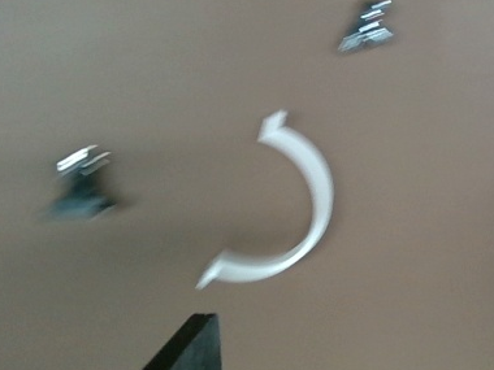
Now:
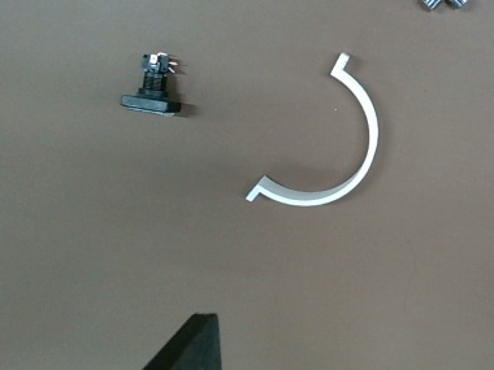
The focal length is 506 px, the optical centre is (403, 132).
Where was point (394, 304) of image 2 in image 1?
[380, 351]
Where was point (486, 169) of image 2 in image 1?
[442, 196]
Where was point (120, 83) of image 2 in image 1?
[41, 193]
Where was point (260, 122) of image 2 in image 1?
[202, 200]
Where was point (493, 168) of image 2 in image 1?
[448, 193]
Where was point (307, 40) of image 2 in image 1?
[234, 108]
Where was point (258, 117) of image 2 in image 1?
[198, 196]
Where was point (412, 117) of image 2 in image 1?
[357, 161]
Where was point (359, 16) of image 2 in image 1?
[282, 72]
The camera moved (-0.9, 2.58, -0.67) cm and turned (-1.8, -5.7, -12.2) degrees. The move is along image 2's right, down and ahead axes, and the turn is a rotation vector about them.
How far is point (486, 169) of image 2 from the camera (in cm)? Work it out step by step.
Same point in image 1: (442, 196)
Lens distortion: small
With the camera's turn undone = (442, 196) rotated by (1.8, 5.7, 12.2) degrees = (480, 193)
Parallax in y = 193 − 169 = 24 px
Pixels from centre = 193 − 132 = 61 px
Depth = (focal length × move down − pixels from centre × move ahead) ÷ parallax = (506 × 2.58 − 61 × (-0.67)) ÷ 24 = (1305.48 − (-40.87)) ÷ 24 = 1346.35 ÷ 24 = 56.1 cm
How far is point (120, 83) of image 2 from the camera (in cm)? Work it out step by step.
Same point in image 1: (41, 193)
Lens distortion: small
With the camera's turn undone = (41, 193) rotated by (1.8, 5.7, 12.2) degrees = (110, 106)
Parallax in y = 106 − 83 = 23 px
Pixels from centre = 106 − 132 = -26 px
Depth = (focal length × move down − pixels from centre × move ahead) ÷ parallax = (506 × 2.58 − (-26) × (-0.67)) ÷ 23 = (1305.48 − 17.42) ÷ 23 = 1288.06 ÷ 23 = 56.0 cm
